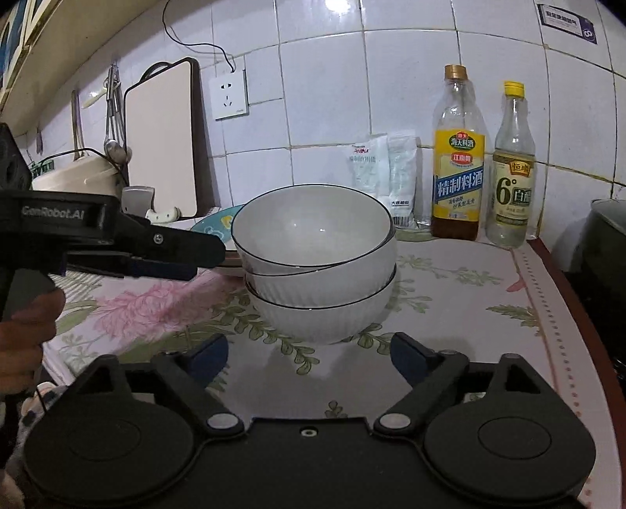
Question: Could you estimate how far the cutting board seen at (160, 141) is from the camera?
A) 73 mm B) 282 mm C) 555 mm D) 143 mm
Answer: C

Question: Could you estimate how far the floral-clothed kitchen counter seen at (450, 298) is from the camera?
A) 270 mm B) 48 mm C) 86 mm D) 152 mm
Answer: A

Question: Could you estimate how far pixel (524, 118) is from the camera?
A) 285 mm B) 161 mm
Answer: A

Question: Could you estimate how far pixel (377, 144) is from the camera?
A) 413 mm B) 883 mm C) 90 mm D) 193 mm
Answer: A

